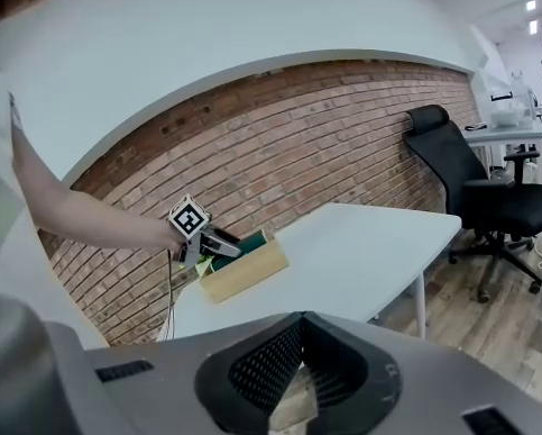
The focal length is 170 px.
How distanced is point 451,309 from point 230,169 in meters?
1.340

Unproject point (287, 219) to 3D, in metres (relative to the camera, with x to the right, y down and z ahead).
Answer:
(0.076, 0.010, 0.780)

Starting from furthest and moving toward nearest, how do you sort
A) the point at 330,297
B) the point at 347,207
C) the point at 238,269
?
the point at 347,207 > the point at 238,269 > the point at 330,297

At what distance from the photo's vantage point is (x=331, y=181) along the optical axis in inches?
31.31

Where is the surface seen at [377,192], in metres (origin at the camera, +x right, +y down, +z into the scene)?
(0.598, -0.153, 0.846)

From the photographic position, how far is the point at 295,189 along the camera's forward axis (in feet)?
2.533

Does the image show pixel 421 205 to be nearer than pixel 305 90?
No

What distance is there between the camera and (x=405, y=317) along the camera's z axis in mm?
677

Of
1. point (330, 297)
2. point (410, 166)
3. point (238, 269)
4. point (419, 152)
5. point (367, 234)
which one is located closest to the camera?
point (330, 297)

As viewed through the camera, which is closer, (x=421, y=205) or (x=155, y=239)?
(x=155, y=239)

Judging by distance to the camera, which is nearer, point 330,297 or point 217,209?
point 330,297

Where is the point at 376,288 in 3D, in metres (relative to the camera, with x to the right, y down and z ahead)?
(0.160, 0.109, 0.215)

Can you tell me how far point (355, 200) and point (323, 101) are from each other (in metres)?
0.536

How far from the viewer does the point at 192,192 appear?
0.710 meters

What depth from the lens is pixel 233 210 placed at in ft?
2.431

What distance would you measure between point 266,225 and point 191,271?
0.400 meters

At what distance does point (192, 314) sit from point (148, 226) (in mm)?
276

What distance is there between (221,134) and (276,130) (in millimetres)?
237

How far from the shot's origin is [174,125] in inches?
26.31

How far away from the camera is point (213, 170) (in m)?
0.714

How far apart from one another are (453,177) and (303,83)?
3.186 feet

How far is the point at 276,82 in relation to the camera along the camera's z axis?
2.318 feet

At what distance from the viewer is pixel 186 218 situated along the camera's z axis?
1.249 ft
